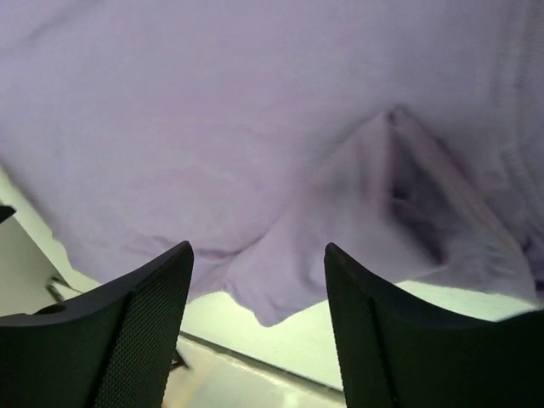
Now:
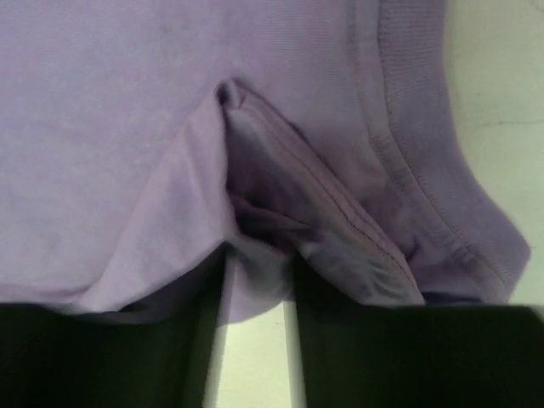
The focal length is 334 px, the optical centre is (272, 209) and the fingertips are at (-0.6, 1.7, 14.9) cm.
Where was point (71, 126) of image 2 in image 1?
[262, 130]
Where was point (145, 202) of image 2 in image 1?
[308, 186]
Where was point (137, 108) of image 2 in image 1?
[318, 120]
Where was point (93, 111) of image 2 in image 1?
[284, 121]
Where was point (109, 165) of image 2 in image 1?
[282, 159]
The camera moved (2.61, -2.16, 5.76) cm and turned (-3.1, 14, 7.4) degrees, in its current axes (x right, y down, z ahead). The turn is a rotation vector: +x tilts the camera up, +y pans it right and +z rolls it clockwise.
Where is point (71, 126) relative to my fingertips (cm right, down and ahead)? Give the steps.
Same point in image 1: (262, 130)
Lens distortion: small
With the camera's turn undone = (262, 130) rotated by (3.1, -14, -7.4) degrees = (165, 114)
Shift in x = 165 − 71 = 94 px
Pixels from centre = 165 − 272 = -107 px
Depth = (focal length × move right − pixels from centre × move ahead) / shift = (334 × 2.61 − (-107) × 5.76) / 94 = (871.74 − (-616.32)) / 94 = 1488.06 / 94 = 15.8 cm
Right of the camera = (x − centre x) × depth / focal length = (71 − 272) × 15.8 / 334 = -9.5 cm
Down from the camera = (y − centre y) × depth / focal length = (126 − 209) × 15.8 / 334 = -3.9 cm
Offset = (right, down, depth) − fingertips = (-9.5, -3.9, 15.8) − (-0.6, 1.7, 14.9) = (-8.9, -5.6, 0.9) cm
Between the fingers? no
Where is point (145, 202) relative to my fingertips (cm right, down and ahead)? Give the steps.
Same point in image 1: (308, 186)
Lens distortion: small
With the camera's turn undone = (308, 186) rotated by (3.1, -14, -7.4) degrees = (222, 168)
Shift in x = 222 − 145 = 77 px
Pixels from centre = 222 − 272 = -50 px
Depth = (focal length × move right − pixels from centre × move ahead) / shift = (334 × 2.61 − (-50) × 5.76) / 77 = (871.74 − (-288)) / 77 = 1159.74 / 77 = 15.1 cm
Right of the camera = (x − centre x) × depth / focal length = (145 − 272) × 15.1 / 334 = -5.7 cm
Down from the camera = (y − centre y) × depth / focal length = (202 − 209) × 15.1 / 334 = -0.3 cm
Offset = (right, down, depth) − fingertips = (-5.7, -0.3, 15.1) − (-0.6, 1.7, 14.9) = (-5.1, -2.0, 0.2) cm
Between the fingers? no
